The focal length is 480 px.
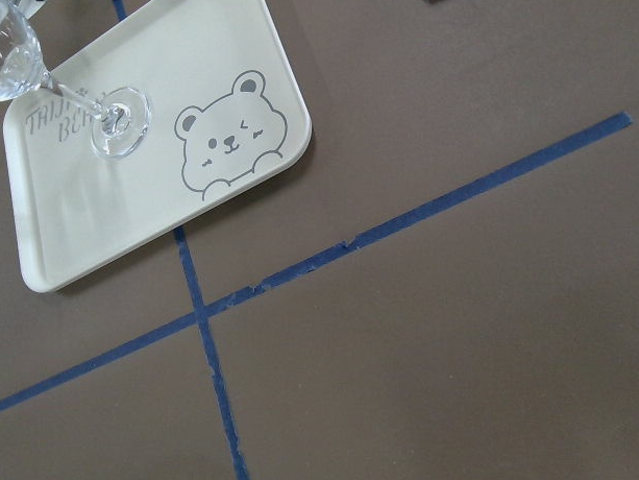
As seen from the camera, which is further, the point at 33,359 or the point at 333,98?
the point at 33,359

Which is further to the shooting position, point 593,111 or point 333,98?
point 333,98

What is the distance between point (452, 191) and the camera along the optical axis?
0.326 meters

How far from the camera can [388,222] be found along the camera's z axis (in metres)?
0.339

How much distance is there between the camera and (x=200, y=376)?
1.217 feet

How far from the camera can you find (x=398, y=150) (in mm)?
346

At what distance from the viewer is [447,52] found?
347mm

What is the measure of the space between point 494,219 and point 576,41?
12.9 cm

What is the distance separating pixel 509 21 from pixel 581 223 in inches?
5.90

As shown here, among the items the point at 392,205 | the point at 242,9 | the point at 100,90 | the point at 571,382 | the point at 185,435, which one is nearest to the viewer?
the point at 571,382

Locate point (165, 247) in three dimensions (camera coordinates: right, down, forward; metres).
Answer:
(-0.131, 0.007, 0.407)

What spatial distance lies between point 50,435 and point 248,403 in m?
0.198

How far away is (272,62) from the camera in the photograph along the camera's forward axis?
399 millimetres

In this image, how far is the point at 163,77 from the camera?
442 mm

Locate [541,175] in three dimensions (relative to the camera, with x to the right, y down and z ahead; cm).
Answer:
(14.1, -4.1, 30.7)

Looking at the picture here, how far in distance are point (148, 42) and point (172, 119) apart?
9.2 centimetres

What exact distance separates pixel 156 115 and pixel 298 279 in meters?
0.210

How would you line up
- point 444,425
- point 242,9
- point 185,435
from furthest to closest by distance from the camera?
point 242,9, point 185,435, point 444,425

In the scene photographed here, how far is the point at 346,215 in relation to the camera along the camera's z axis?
35.1 centimetres

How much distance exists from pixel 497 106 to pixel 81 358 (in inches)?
15.38

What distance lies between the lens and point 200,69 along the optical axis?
42.7 centimetres

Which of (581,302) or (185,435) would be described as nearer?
(581,302)

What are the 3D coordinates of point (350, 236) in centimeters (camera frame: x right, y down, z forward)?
(2.3, -0.3, 34.7)
